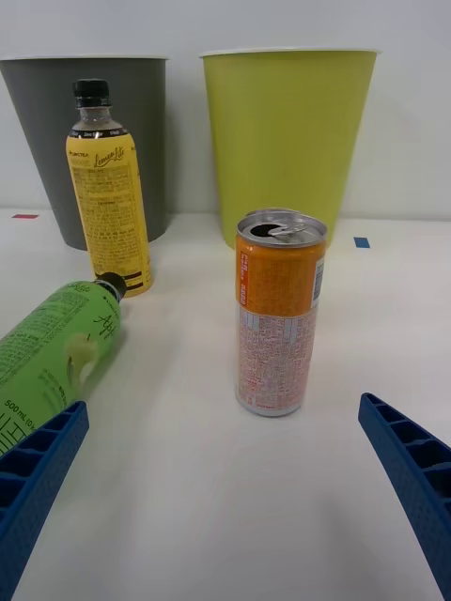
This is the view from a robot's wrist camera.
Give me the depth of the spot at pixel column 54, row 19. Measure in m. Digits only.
0.505
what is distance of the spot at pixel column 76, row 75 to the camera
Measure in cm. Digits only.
38.1
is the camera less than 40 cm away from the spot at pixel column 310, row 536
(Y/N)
Y
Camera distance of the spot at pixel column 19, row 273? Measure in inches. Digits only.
18.1
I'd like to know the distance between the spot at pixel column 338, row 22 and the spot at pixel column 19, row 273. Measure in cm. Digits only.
51.8
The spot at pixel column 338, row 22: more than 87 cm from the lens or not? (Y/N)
N
